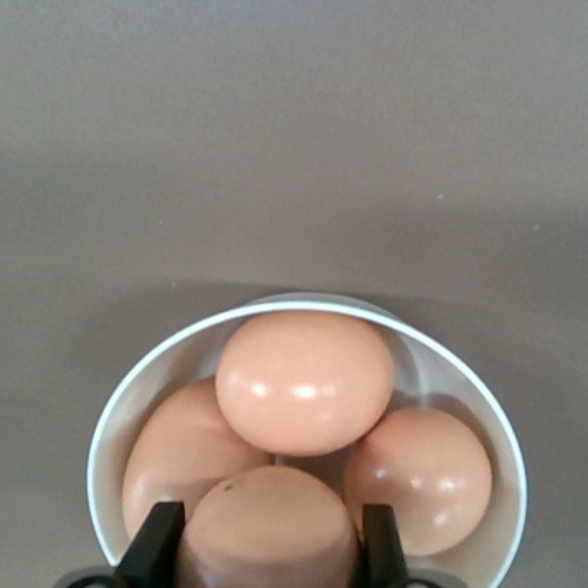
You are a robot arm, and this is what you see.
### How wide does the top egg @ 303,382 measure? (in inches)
1.8 inches

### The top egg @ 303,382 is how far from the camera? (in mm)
158 millimetres

